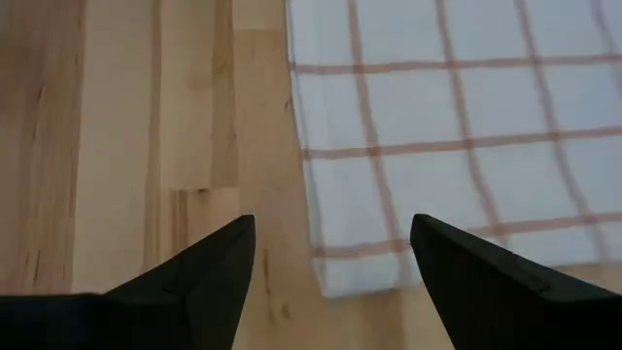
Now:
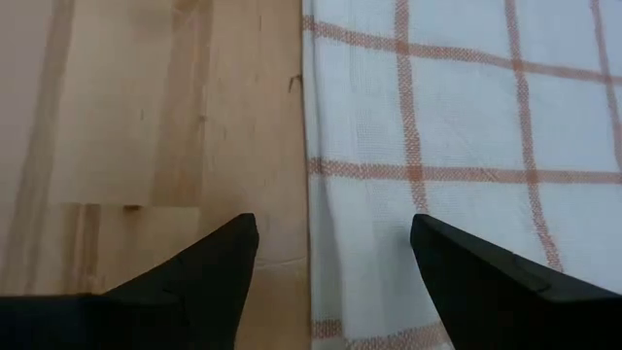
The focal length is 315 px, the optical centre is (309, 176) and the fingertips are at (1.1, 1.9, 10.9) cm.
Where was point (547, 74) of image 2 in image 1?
[478, 67]
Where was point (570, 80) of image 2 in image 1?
[499, 68]
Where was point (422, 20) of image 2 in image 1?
[373, 48]
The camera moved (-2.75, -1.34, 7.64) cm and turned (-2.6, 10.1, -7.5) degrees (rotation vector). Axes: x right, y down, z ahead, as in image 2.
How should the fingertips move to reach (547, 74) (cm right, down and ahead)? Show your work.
Same point in image 1: (478, 67)
Lens distortion: small
With the camera's turn undone = (478, 67) rotated by (2.6, -10.1, 7.5) degrees = (426, 78)
Disparity in x = 426 − 547 = -121 px
Pixels from centre = 426 − 309 = 117 px
Depth = (focal length × move right − pixels from centre × move ahead) / disparity = (315 × (-2.75) − 117 × 7.64) / (-121) = (-866.25 − 893.88) / (-121) = -1760.13 / (-121) = 14.5 cm
Right of the camera = (x − centre x) × depth / focal length = (547 − 309) × 14.5 / 315 = 11.0 cm
Down from the camera = (y − centre y) × depth / focal length = (74 − 176) × 14.5 / 315 = -4.7 cm
From the fingertips = (right, down, depth) − fingertips = (11.0, -4.7, 14.5) − (1.1, 1.9, 10.9) = (9.9, -6.6, 3.6) cm
Would the fingertips close on that exact spot? no
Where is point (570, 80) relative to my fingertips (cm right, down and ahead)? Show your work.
Same point in image 1: (499, 68)
Lens distortion: small
With the camera's turn undone = (499, 68) rotated by (2.6, -10.1, 7.5) degrees = (444, 83)
Disparity in x = 444 − 570 = -126 px
Pixels from centre = 444 − 309 = 135 px
Depth = (focal length × move right − pixels from centre × move ahead) / disparity = (315 × (-2.75) − 135 × 7.64) / (-126) = (-866.25 − 1031.4) / (-126) = -1897.65 / (-126) = 15.1 cm
Right of the camera ≈ 12.7 cm
Down from the camera ≈ -4.7 cm
From the fingertips = (right, down, depth) − fingertips = (12.7, -4.7, 15.1) − (1.1, 1.9, 10.9) = (11.6, -6.6, 4.2) cm
Would the fingertips close on that exact spot? no
